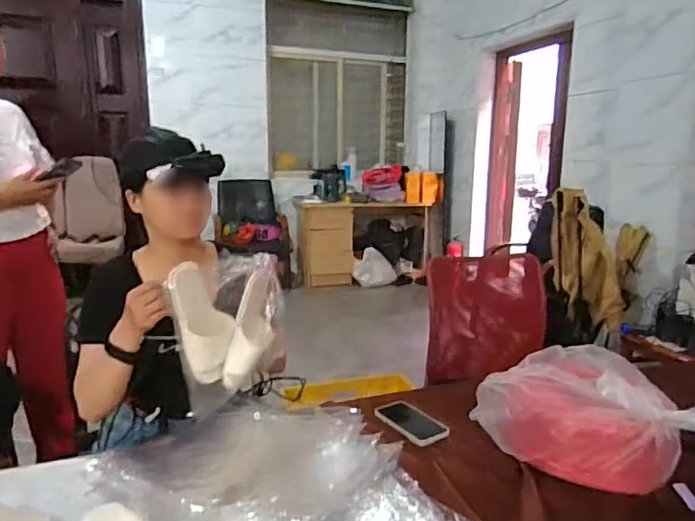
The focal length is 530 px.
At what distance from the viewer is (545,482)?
88.0 cm

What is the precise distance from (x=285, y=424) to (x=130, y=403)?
1.474ft

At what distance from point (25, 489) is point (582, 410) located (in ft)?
3.13

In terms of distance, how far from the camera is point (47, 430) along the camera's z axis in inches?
76.51

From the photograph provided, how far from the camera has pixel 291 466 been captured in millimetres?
884

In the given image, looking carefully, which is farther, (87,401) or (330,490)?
(87,401)

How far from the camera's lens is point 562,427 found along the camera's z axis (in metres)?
0.90

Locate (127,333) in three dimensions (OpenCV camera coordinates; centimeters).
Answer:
(-43.2, 14.4, 106.9)

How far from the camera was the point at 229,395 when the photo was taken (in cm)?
116.2

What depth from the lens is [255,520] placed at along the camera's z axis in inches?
28.50

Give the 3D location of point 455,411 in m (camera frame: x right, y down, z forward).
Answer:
(0.248, 0.344, 1.183)

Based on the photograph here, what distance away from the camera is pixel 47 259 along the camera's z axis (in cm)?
182.2

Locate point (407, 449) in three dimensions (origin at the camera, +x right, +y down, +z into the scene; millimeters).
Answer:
(117, 366, 1014)

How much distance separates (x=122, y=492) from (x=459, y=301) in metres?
1.45

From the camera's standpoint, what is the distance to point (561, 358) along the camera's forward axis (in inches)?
44.17

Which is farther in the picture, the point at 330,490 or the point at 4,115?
the point at 4,115

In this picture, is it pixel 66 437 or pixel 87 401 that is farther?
pixel 66 437

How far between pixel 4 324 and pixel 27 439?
1.578 feet

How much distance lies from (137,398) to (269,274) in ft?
1.42

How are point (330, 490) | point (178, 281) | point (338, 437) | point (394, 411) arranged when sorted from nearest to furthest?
point (330, 490)
point (338, 437)
point (178, 281)
point (394, 411)

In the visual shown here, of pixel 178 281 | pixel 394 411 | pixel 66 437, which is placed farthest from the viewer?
pixel 66 437

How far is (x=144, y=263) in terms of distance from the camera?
124.6cm

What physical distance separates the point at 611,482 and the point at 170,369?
94.3cm
